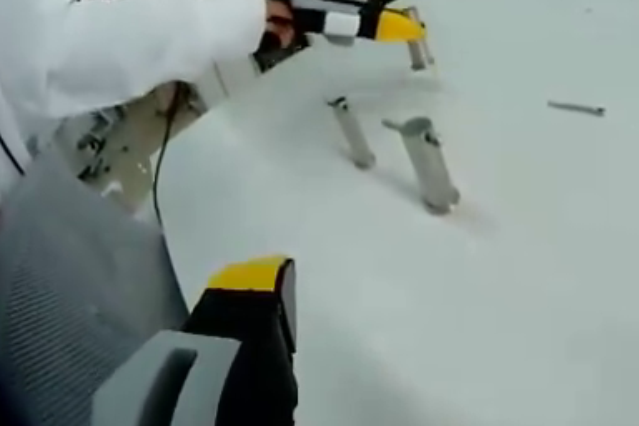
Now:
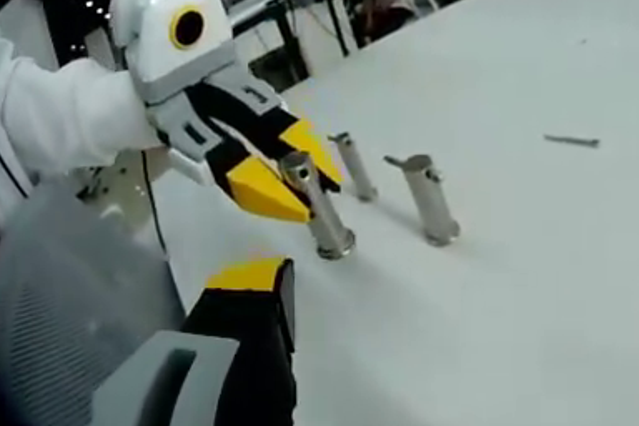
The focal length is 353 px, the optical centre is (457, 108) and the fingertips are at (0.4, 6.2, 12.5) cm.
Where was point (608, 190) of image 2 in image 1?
[612, 160]
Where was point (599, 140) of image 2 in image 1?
[605, 109]
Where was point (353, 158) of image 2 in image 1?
[351, 123]
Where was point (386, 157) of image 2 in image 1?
[384, 120]
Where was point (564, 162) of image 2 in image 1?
[568, 131]
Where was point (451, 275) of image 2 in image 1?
[450, 245]
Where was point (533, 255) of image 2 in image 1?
[534, 225]
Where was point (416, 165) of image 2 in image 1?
[415, 128]
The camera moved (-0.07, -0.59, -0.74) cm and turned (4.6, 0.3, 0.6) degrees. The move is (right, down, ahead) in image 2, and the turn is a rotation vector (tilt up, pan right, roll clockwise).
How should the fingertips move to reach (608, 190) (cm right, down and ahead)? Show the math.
Same point in image 1: (612, 160)
Lens distortion: too large to triangulate
Estimated depth ~ 23.8 cm
Right of the camera ~ 11.1 cm
Down from the camera ~ 6.1 cm
From the fingertips = (right, down, depth) - fingertips = (11.1, 6.1, 23.8) - (0.4, 6.2, 12.5) = (10.7, -0.1, 11.3) cm
Would closing now pinch that exact spot? no
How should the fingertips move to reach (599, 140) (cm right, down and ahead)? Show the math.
Same point in image 1: (605, 109)
Lens distortion: small
Corrected for the turn = (605, 109) rotated by (-4.6, -0.3, -0.6) degrees = (603, 136)
Parallax in x = 603 - 599 = 4 px, too small to triangulate
Estimated depth ~ 29.4 cm
Right of the camera ~ 12.6 cm
Down from the camera ~ 2.9 cm
From the fingertips = (right, down, depth) - fingertips = (12.6, 2.9, 29.4) - (0.4, 6.2, 12.5) = (12.2, -3.3, 16.9) cm
Would closing now pinch that exact spot? no
